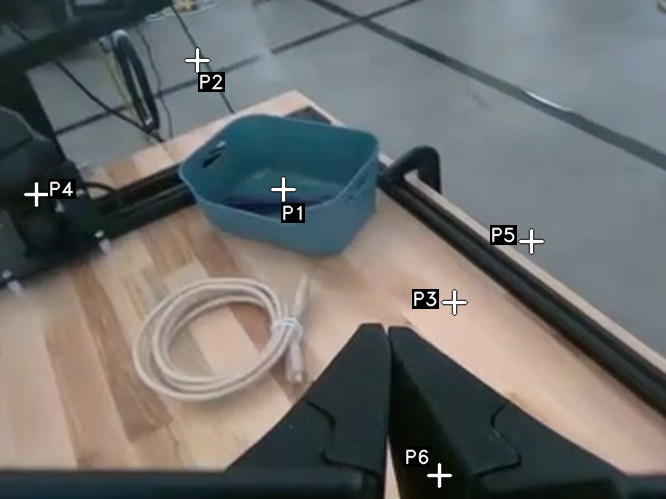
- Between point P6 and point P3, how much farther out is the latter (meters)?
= 0.494
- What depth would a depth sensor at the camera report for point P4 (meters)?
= 0.661
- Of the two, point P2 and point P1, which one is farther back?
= point P2
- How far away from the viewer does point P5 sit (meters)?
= 1.901
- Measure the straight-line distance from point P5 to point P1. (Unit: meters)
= 1.361
